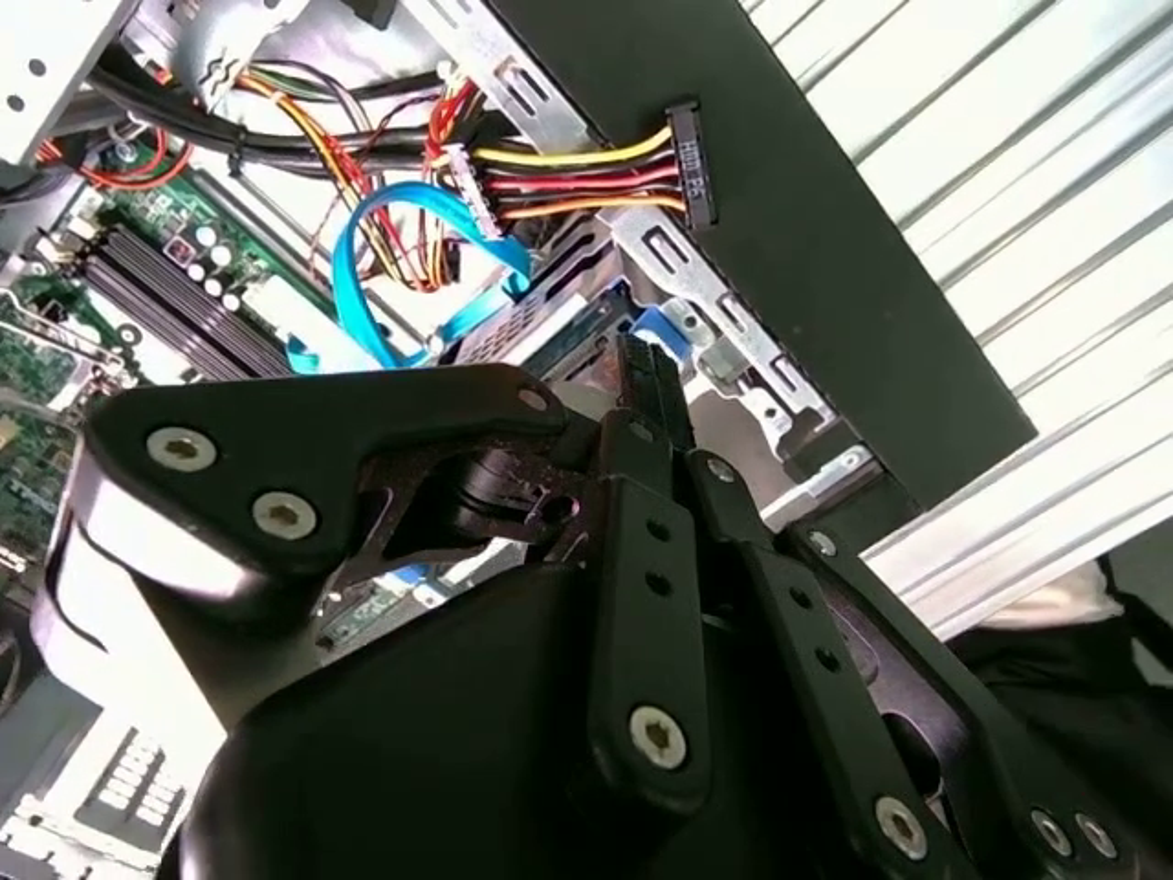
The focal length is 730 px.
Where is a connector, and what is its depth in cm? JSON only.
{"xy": [686, 114], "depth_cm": 13.7}
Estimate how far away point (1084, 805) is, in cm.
8.8
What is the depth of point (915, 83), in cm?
30.7
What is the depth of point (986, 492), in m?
0.410
